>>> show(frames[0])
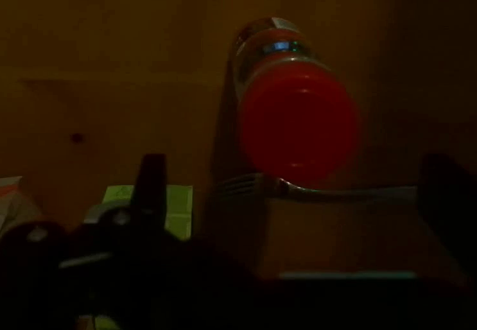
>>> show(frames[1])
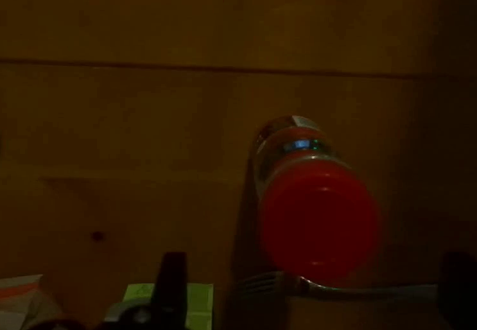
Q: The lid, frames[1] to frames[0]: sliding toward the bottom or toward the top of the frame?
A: Toward the top
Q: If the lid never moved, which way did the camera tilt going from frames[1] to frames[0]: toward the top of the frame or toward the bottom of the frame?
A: Toward the bottom of the frame
